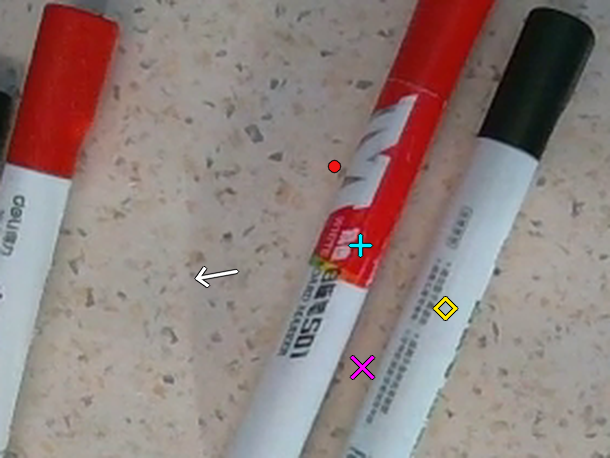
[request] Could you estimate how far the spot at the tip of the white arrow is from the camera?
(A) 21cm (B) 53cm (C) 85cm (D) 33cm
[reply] A
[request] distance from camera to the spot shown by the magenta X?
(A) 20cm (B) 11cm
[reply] A
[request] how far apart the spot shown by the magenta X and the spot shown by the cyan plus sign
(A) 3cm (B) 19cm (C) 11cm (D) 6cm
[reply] A
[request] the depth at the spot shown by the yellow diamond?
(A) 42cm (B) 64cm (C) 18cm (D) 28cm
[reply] C
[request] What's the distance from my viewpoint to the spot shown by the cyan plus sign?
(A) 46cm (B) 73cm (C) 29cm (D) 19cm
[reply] D
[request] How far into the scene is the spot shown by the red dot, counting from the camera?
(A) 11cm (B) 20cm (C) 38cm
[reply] B
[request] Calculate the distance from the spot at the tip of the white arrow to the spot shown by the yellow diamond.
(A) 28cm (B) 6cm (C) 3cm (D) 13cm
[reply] B
